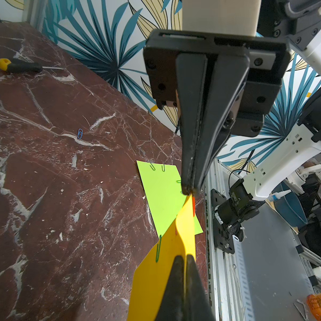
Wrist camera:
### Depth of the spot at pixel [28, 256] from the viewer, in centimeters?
approx. 27 cm

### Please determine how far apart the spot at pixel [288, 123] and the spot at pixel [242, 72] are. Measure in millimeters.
approx. 728 mm

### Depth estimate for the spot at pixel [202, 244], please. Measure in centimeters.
approx. 45 cm

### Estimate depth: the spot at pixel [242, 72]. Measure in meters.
approx. 0.10 m

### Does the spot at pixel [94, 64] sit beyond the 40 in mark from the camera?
no

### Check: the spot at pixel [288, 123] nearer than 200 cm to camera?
yes

